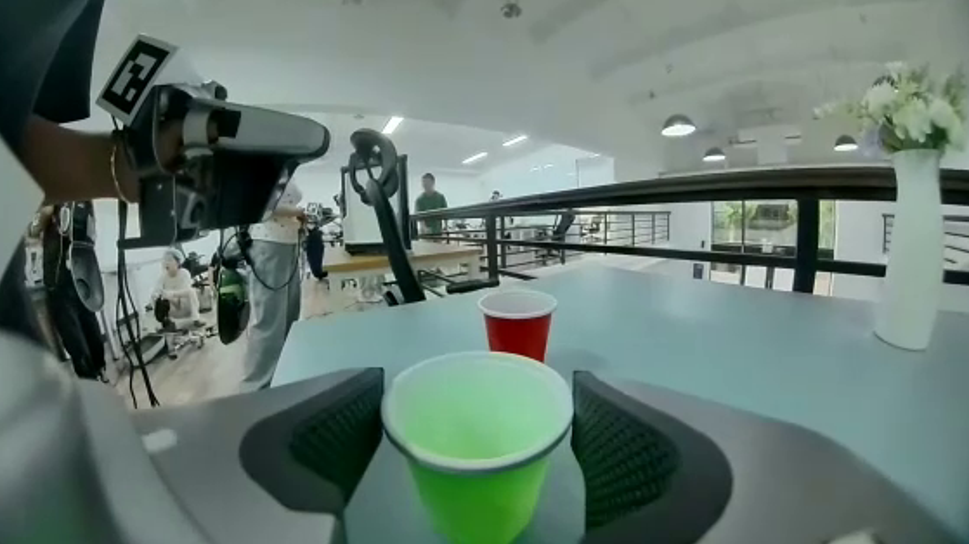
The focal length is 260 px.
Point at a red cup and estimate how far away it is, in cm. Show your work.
Position in the image: (517, 324)
Endpoints: (482, 314), (549, 328)
Apparent size = √((549 − 482)² + (328 − 314)²) = 68 px
Actual size ≈ 6.1 cm
Depth = focal length × actual size ÷ apparent size = 260 × 6.1 ÷ 68 = 23.3 cm
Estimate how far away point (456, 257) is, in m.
1.321
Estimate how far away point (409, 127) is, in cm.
530.5
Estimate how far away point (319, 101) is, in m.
2.253
